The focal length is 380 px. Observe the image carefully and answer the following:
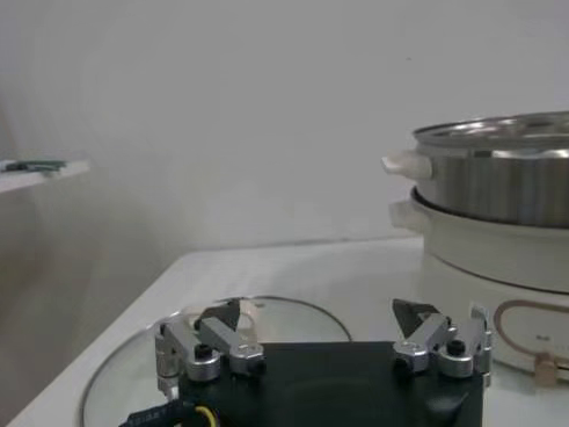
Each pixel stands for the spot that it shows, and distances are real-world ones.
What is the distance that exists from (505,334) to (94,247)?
78.6 centimetres

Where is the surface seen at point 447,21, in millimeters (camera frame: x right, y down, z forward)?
(273, -320, 632)

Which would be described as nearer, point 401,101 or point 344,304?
point 344,304

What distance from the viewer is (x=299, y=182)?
74.3 centimetres

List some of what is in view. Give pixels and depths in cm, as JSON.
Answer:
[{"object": "steamer", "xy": [549, 186], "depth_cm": 28.7}]

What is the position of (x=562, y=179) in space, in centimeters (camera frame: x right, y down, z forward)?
(21.0, -2.6, 28.1)

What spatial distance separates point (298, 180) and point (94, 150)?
0.412 metres

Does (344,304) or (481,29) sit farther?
(481,29)

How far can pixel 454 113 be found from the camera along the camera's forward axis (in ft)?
2.205

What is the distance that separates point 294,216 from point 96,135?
0.423 metres

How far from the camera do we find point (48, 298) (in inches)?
34.67

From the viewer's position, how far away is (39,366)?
93.8 cm

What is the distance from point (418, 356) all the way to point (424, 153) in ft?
0.914

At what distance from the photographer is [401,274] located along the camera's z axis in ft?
1.929

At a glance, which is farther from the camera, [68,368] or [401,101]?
[401,101]

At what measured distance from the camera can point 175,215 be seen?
2.595 ft

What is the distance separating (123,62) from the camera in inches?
28.34

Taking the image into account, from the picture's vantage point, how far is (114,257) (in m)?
0.832
